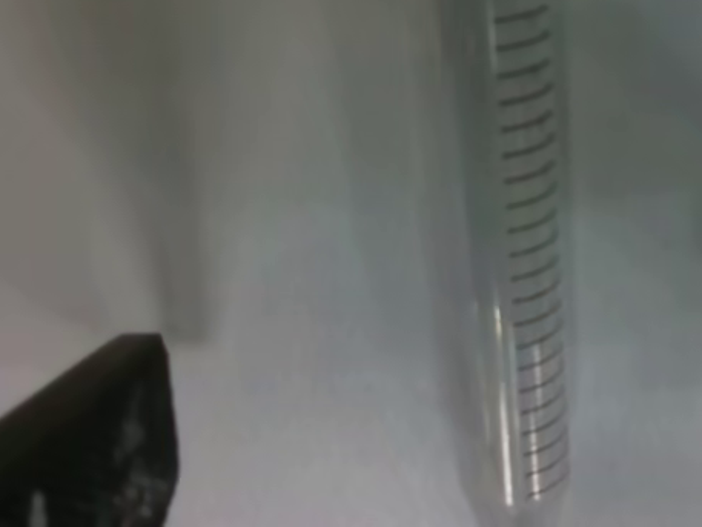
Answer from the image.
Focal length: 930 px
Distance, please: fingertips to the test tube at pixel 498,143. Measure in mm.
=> 33 mm.
